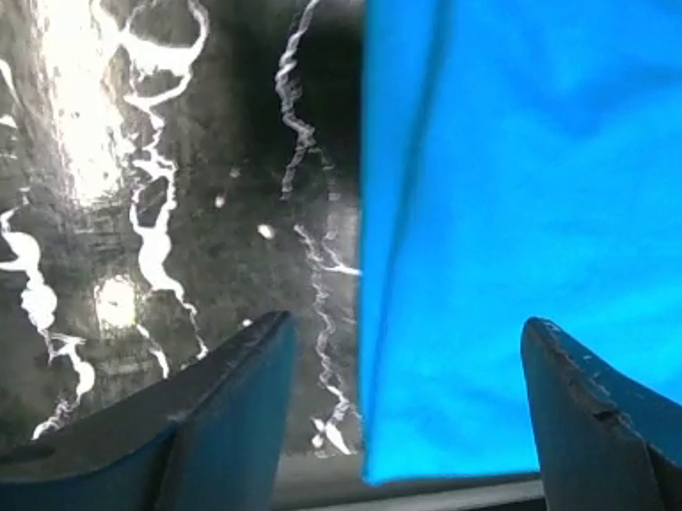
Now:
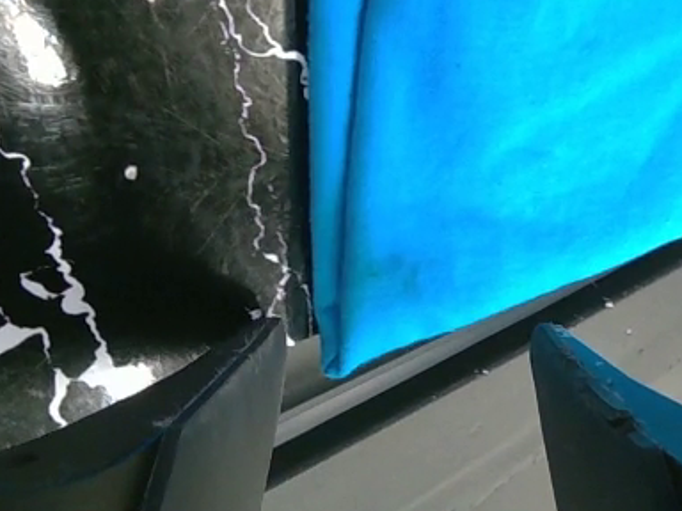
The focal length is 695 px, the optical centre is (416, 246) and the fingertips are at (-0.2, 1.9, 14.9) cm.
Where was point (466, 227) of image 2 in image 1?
[476, 400]
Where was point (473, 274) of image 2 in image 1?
[480, 435]
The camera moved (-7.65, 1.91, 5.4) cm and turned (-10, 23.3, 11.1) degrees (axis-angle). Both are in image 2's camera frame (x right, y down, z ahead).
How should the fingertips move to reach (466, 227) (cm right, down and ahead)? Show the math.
Same point in image 1: (476, 400)
Lens distortion: small
Corrected for the turn = (476, 400) rotated by (10, -23.3, -11.1) degrees = (206, 293)
Disparity in x = 206 - 466 = -260 px
Pixels from centre = 206 - 416 = -210 px
Depth = (focal length * move right - pixels from centre * move ahead) / disparity = (695 * (-7.65) - (-210) * 5.4) / (-260) = (-5316.75 - (-1134)) / (-260) = -4182.75 / (-260) = 16.1 cm
Right of the camera = (x - centre x) * depth / focal length = (466 - 416) * 16.1 / 695 = 1.2 cm
Down from the camera = (y - centre y) * depth / focal length = (227 - 246) * 16.1 / 695 = -0.4 cm
From the fingertips = (right, down, depth) - fingertips = (1.2, -0.4, 16.1) - (-0.2, 1.9, 14.9) = (1.4, -2.3, 1.2) cm
Between the fingers? no
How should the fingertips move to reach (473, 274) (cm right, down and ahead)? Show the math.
Same point in image 1: (480, 435)
Lens distortion: small
Corrected for the turn = (480, 435) rotated by (10, -23.3, -11.1) degrees = (218, 325)
Disparity in x = 218 - 473 = -255 px
Pixels from centre = 218 - 416 = -198 px
Depth = (focal length * move right - pixels from centre * move ahead) / disparity = (695 * (-7.65) - (-198) * 5.4) / (-255) = (-5316.75 - (-1069.2)) / (-255) = -4247.55 / (-255) = 16.7 cm
Right of the camera = (x - centre x) * depth / focal length = (473 - 416) * 16.7 / 695 = 1.4 cm
Down from the camera = (y - centre y) * depth / focal length = (274 - 246) * 16.7 / 695 = 0.7 cm
From the fingertips = (right, down, depth) - fingertips = (1.4, 0.7, 16.7) - (-0.2, 1.9, 14.9) = (1.6, -1.2, 1.8) cm
Between the fingers? no
